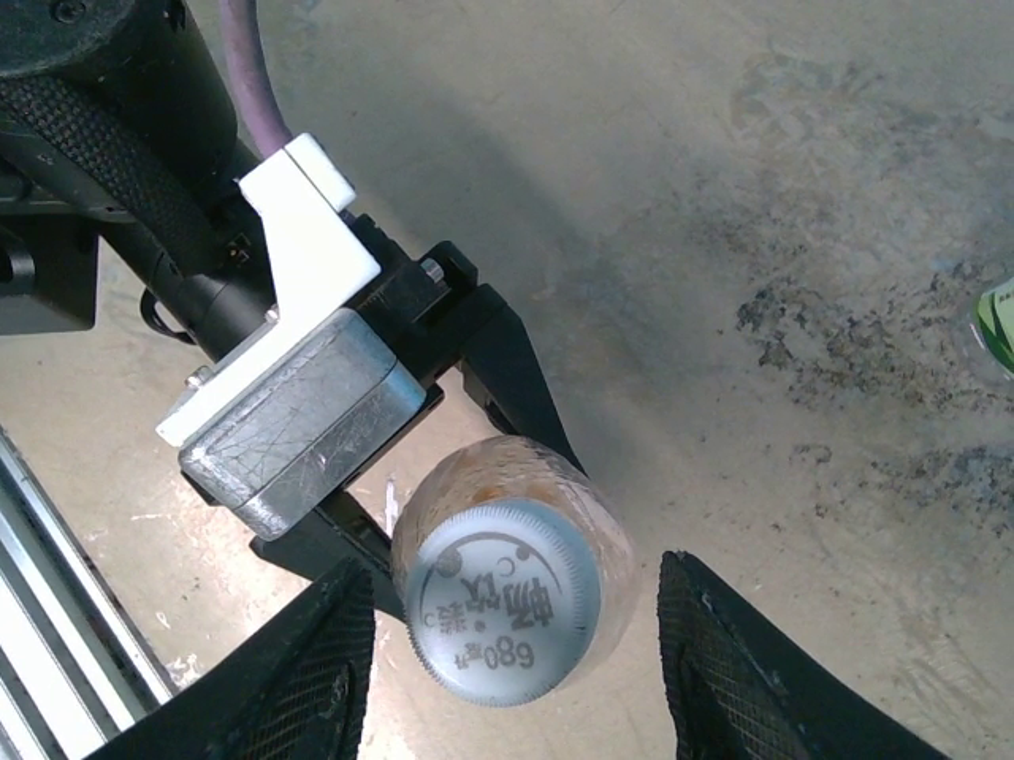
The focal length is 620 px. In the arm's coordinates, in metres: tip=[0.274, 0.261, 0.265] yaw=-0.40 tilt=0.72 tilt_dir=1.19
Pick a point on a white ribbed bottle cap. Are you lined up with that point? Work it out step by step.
White ribbed bottle cap: pixel (499, 599)
Spot straight below the gripper: (517, 586)
Error right in the image ≈ -0.004 m
Error up in the image ≈ -0.002 m
Image right, in the arm's axes = (cos(yaw), sin(yaw)) = (cos(-0.40), sin(-0.40)) = (0.921, -0.389)
Image up, in the arm's axes = (-sin(yaw), cos(yaw)) = (0.389, 0.921)
Move = error right · image right + error up · image up = -0.004 · (0.921, -0.389) + (-0.002) · (0.389, 0.921) = (-0.004, 0.000) m
New position = tip + move = (0.274, 0.261) + (-0.004, 0.000) = (0.270, 0.261) m
Distance to move = √((-0.004)² + 0.000²) = 0.004 m
Lined up (within 0.02 m)? 0.004 < 0.02, so yes
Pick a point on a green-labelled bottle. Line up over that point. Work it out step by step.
Green-labelled bottle: pixel (998, 323)
Spot straight below the gripper: (517, 586)
Error right in the image ≈ 0.243 m
Error up in the image ≈ 0.108 m
Image right, in the arm's axes = (cos(yaw), sin(yaw)) = (cos(-0.40), sin(-0.40)) = (0.921, -0.389)
Image up, in the arm's axes = (-sin(yaw), cos(yaw)) = (0.389, 0.921)
Move = error right · image right + error up · image up = 0.243 · (0.921, -0.389) + 0.108 · (0.389, 0.921) = (0.266, 0.005) m
New position = tip + move = (0.274, 0.261) + (0.266, 0.005) = (0.540, 0.266) m
Distance to move = √(0.266² + 0.005²) = 0.266 m
Lined up to begin with (within 0.02 m)? 0.266 ≥ 0.02, so no
